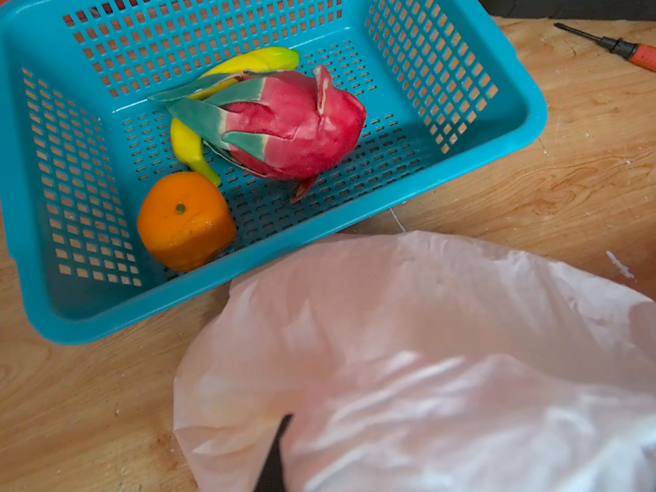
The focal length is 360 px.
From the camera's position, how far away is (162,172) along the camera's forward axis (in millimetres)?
336

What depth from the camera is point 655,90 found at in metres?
0.395

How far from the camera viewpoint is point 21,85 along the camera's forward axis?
254 millimetres

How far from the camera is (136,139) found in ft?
1.130

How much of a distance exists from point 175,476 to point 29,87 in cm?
29.2

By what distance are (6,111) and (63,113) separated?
0.185ft

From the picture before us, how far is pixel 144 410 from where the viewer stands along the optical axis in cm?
28.5

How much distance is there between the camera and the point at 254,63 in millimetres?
338

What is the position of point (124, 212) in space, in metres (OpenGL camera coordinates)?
(-0.180, 0.029, -0.313)

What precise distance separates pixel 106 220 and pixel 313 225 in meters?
0.181

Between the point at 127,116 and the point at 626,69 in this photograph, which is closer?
the point at 127,116

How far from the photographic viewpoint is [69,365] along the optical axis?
29.1 cm

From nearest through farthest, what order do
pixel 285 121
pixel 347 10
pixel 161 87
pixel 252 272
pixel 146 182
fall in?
pixel 252 272, pixel 285 121, pixel 146 182, pixel 161 87, pixel 347 10

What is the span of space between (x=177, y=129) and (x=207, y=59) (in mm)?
90

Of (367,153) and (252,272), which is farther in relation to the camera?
(367,153)

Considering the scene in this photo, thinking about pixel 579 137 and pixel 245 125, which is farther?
pixel 579 137

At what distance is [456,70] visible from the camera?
30.0 centimetres

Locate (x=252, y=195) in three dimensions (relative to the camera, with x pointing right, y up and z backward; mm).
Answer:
(-71, 44, -333)

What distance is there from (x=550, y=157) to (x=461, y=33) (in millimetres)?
158

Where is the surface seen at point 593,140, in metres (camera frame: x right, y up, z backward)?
(0.265, 0.100, -0.373)

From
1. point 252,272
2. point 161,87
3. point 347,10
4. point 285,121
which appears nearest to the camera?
point 252,272

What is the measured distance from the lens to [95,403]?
0.932 ft

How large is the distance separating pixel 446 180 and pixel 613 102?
0.955ft
